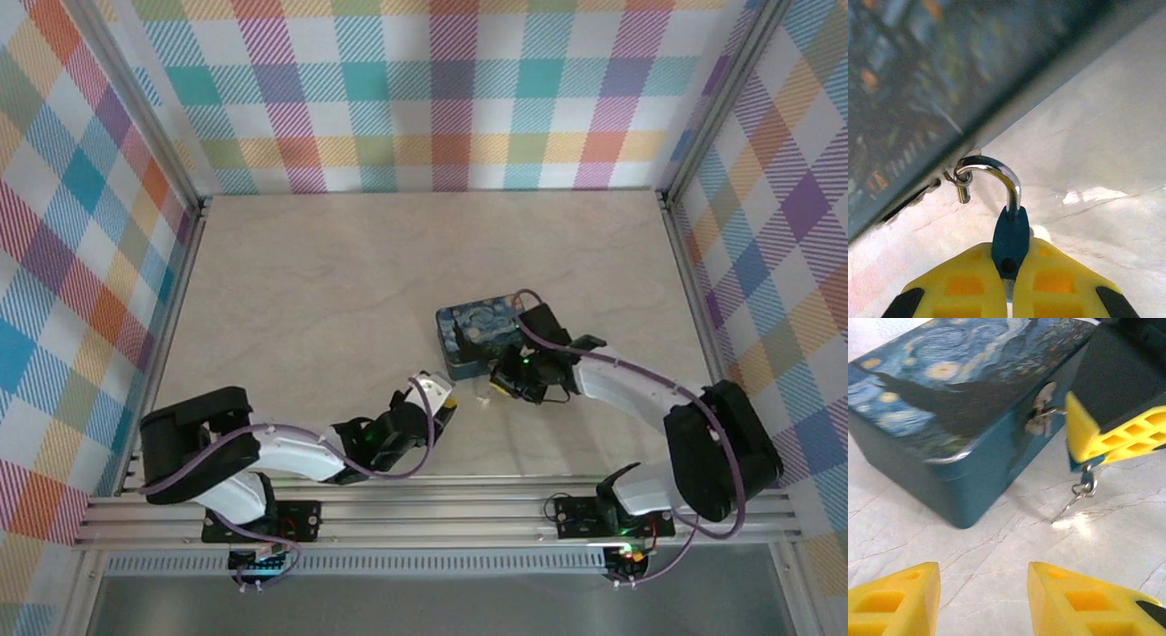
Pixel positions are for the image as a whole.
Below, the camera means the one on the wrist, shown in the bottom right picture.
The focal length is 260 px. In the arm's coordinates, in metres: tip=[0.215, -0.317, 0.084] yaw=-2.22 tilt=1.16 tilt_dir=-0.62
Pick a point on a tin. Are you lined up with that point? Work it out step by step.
Tin: pixel (952, 404)
Where the gripper would land if lowered vertically: (989, 619)
Gap right in the image ≈ -0.017 m
Gap up in the image ≈ 0.095 m
Image right, in the arm's axes = (cos(yaw), sin(yaw)) = (cos(-2.22), sin(-2.22)) = (-0.605, -0.797)
Image up, in the arm's axes = (-sin(yaw), cos(yaw)) = (0.797, -0.605)
Move = gap right * image right + gap up * image up = -0.017 * (-0.605, -0.797) + 0.095 * (0.797, -0.605) = (0.086, -0.044) m
Target = tip + move = (0.215, -0.317) + (0.086, -0.044) = (0.301, -0.361) m
Distance to move = sqrt(0.086^2 + (-0.044)^2) = 0.097 m
Lined up (within 0.02 m)? 0.097 >= 0.02, so no
